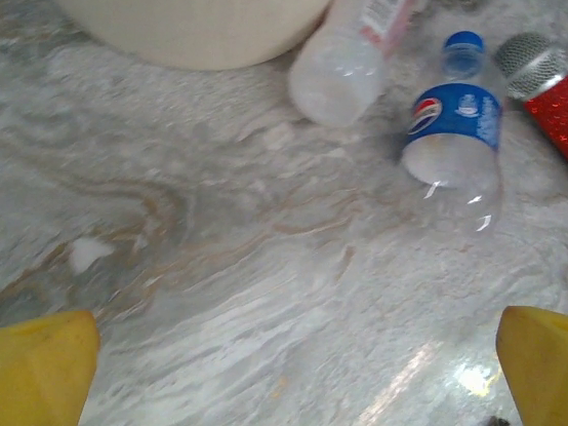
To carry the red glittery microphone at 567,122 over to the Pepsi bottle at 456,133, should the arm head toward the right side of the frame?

No.

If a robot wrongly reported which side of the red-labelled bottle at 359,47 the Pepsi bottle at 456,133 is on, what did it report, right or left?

Left.

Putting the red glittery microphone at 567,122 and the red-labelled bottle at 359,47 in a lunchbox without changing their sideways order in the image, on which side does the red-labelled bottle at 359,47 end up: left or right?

Left.

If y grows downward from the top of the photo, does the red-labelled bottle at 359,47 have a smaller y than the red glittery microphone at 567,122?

Yes.

